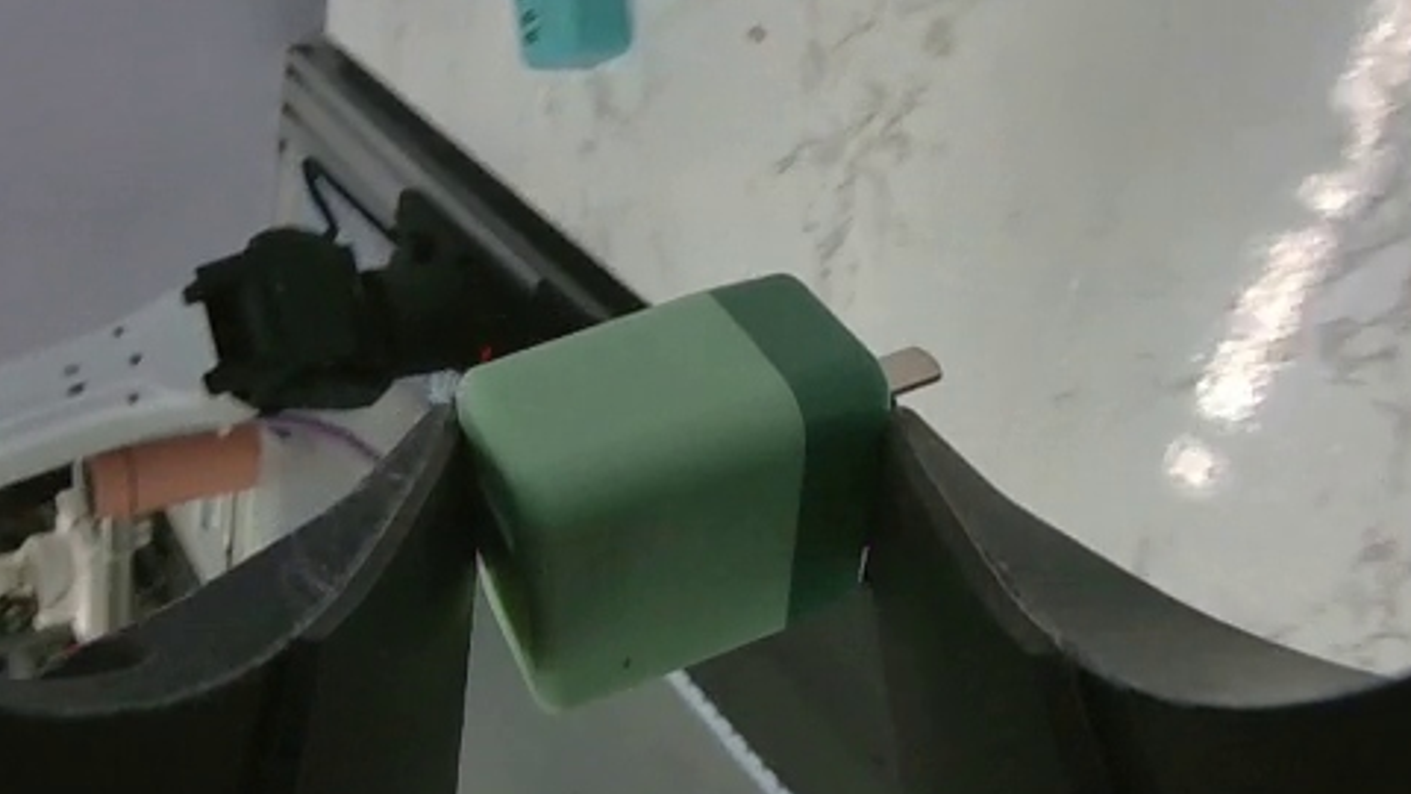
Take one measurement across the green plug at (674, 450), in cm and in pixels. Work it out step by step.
Real span ≈ 4.3 cm
Edges: (628, 314), (741, 645)
Span in pixels = sqrt((741 - 628)^2 + (645 - 314)^2) = 350 px
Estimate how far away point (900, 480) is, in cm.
11.8
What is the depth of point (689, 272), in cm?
51.7
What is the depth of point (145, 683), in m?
0.064
